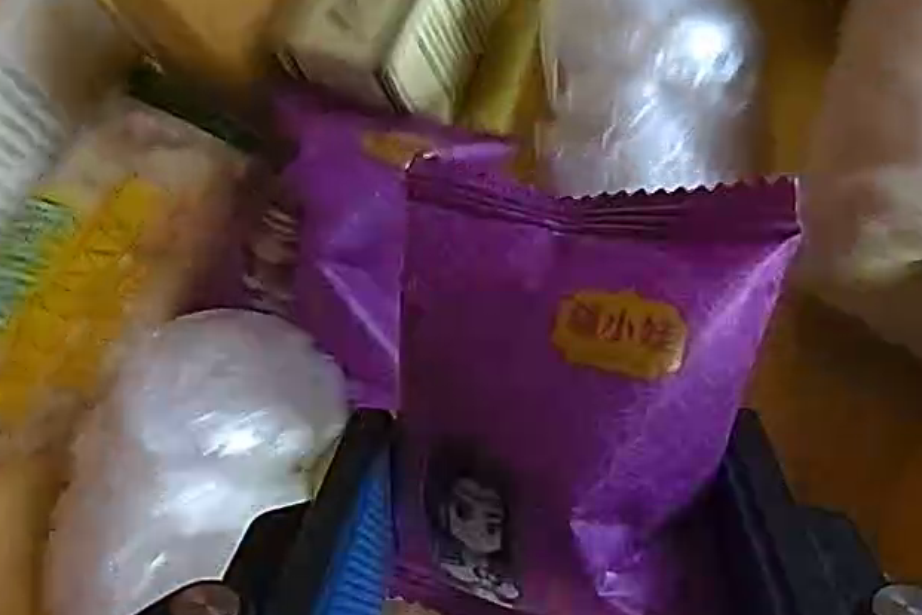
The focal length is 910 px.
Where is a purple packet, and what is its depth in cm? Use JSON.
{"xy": [575, 340], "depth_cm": 9.8}
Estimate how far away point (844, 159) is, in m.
0.147
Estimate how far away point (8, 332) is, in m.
0.168
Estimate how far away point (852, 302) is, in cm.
14.7
